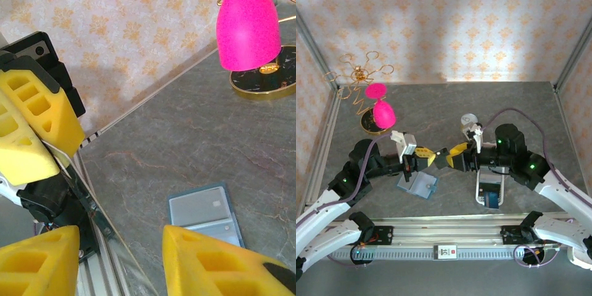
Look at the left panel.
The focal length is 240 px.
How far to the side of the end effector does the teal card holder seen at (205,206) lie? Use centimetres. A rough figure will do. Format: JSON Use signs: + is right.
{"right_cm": 14}
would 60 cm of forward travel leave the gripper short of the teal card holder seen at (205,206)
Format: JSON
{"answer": false}
